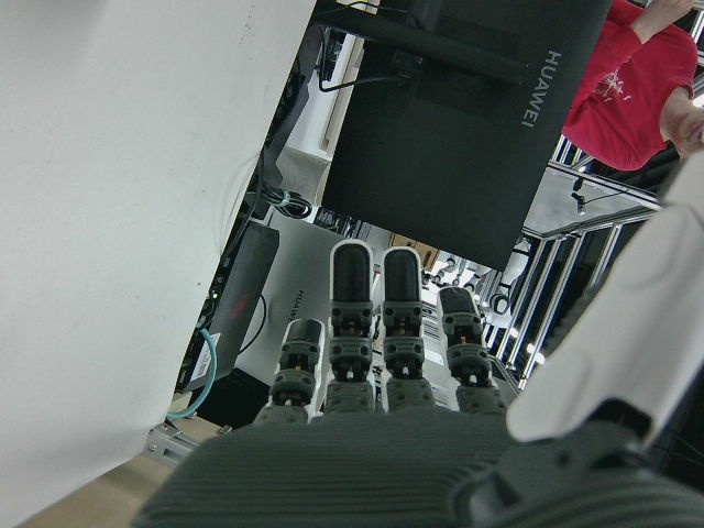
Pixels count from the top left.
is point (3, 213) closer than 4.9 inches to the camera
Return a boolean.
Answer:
False
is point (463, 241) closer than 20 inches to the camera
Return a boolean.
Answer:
False
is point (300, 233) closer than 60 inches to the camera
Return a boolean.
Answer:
True
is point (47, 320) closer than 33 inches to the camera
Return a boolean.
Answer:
True
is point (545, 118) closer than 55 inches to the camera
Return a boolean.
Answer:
True
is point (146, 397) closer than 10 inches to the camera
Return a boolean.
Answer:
False
